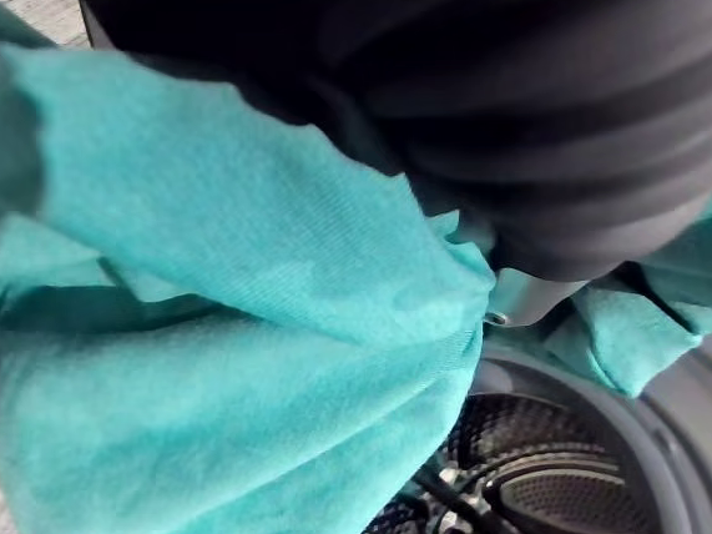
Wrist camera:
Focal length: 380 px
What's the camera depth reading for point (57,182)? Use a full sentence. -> The picture puts point (57,182) at a depth of 71mm.
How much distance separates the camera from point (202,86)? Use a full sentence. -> The picture puts point (202,86) at a depth of 60mm.
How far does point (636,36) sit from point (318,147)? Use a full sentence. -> The distance of point (318,147) from point (636,36) is about 45mm.
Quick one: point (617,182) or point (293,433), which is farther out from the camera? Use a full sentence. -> Out of point (293,433) and point (617,182), the one further from the camera is point (617,182).
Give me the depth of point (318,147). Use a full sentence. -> The picture puts point (318,147) at a depth of 65mm.
